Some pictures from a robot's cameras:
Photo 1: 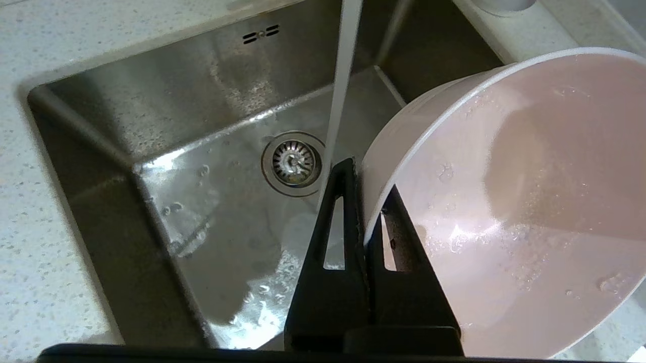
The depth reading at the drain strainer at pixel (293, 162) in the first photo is 55.1 centimetres.
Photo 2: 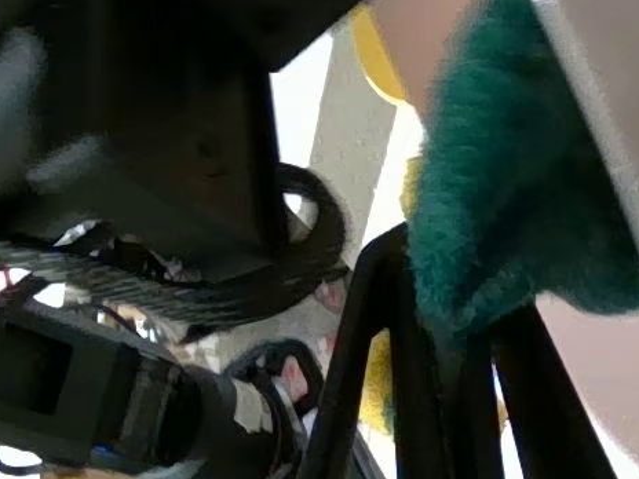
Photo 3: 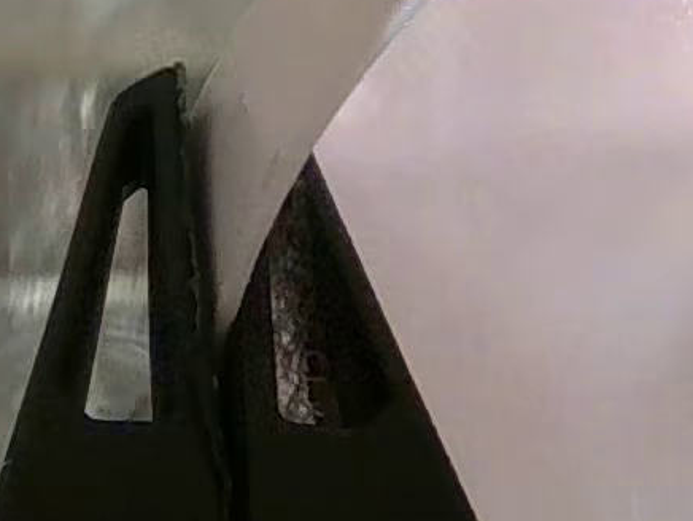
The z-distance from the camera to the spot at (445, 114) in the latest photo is 15.3 centimetres.
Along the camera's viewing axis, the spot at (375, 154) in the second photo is 53.6 centimetres out.
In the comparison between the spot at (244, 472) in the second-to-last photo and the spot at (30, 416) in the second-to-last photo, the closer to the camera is the spot at (30, 416) in the second-to-last photo.
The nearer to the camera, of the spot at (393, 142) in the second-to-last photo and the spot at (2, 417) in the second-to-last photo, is the spot at (2, 417) in the second-to-last photo.
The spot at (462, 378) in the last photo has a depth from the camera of 16.6 centimetres.
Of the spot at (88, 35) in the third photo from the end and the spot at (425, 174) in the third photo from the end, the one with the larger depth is the spot at (88, 35) in the third photo from the end.
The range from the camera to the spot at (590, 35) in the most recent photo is 15.3 centimetres.
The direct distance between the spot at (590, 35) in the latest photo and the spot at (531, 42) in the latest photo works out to 0.9 centimetres.
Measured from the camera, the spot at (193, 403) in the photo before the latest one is 54.7 centimetres away.
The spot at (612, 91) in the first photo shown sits 11.9 centimetres from the camera.
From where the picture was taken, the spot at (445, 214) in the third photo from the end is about 16.7 centimetres away.
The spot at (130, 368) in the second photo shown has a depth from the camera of 50.5 centimetres.
